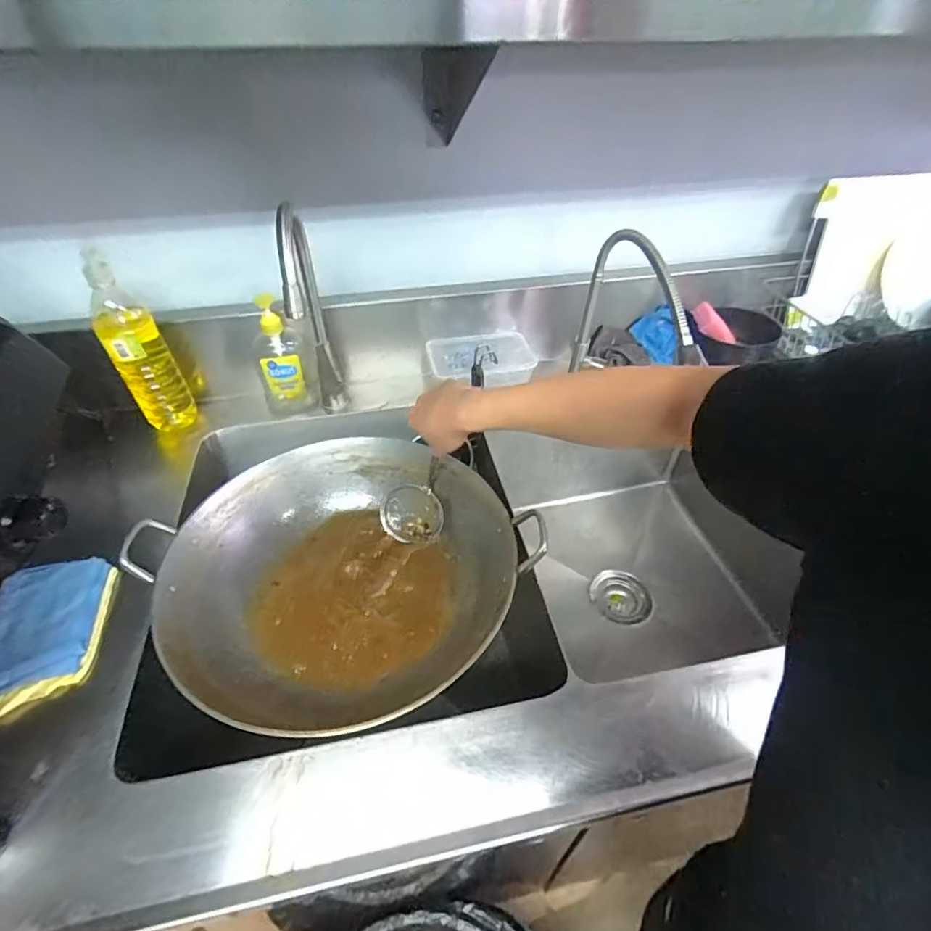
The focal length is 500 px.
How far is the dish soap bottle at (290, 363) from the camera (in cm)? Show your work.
Edge pixels: (268, 294), (294, 415)
Actual size ≈ 19.7 cm
Apparent size = √((294 − 268)² + (415 − 294)²) = 124 px
Depth = focal length × actual size ÷ apparent size = 500 × 19.7 ÷ 124 = 79.4 cm
